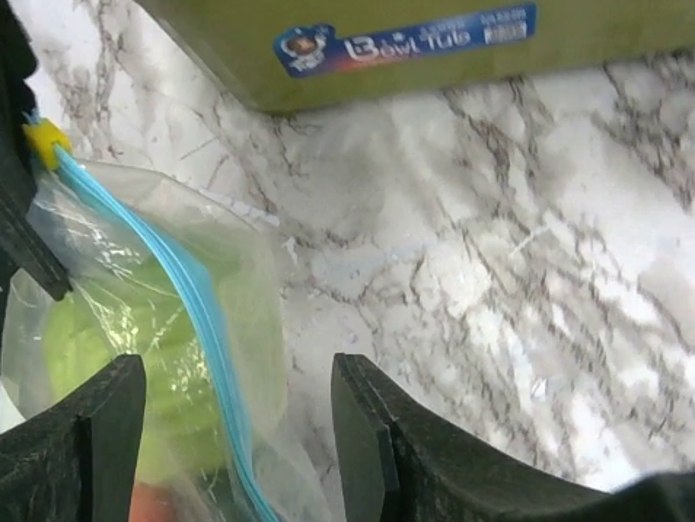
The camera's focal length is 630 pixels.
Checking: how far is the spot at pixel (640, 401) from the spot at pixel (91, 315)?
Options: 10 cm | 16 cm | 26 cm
26 cm
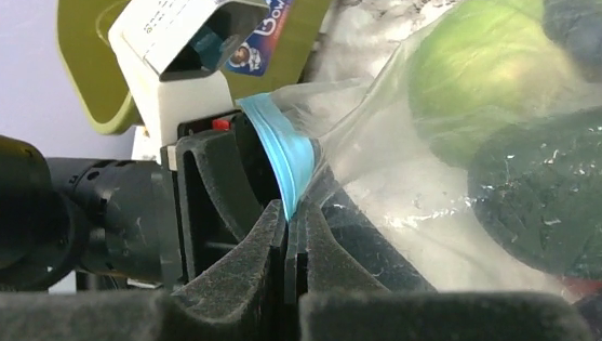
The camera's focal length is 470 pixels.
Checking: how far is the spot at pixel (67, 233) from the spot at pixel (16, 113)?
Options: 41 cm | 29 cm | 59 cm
59 cm
